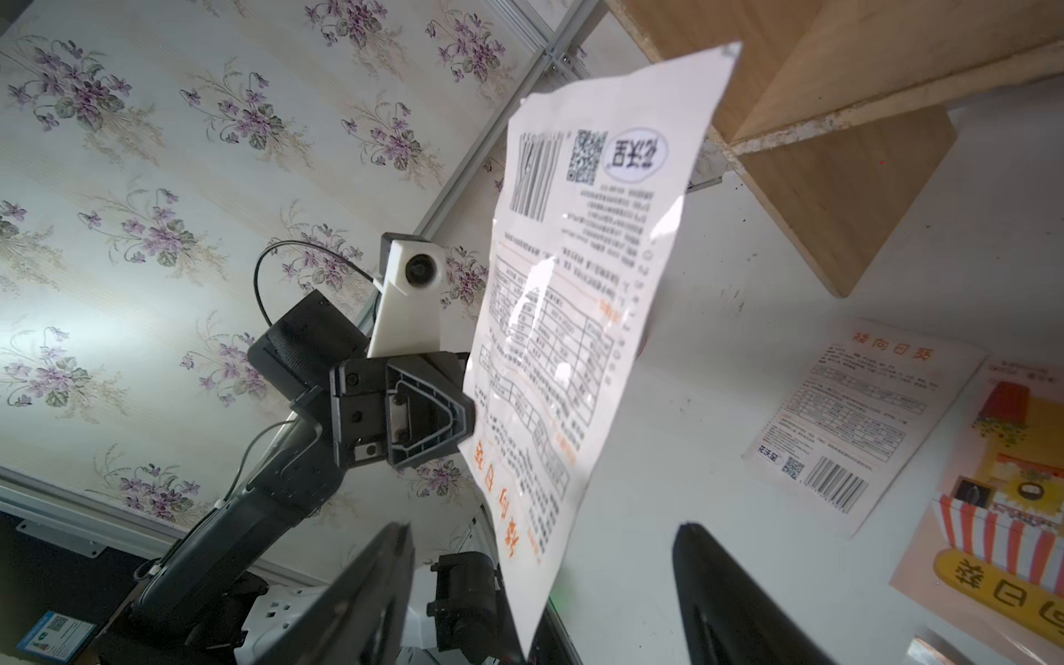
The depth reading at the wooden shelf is 233 mm.
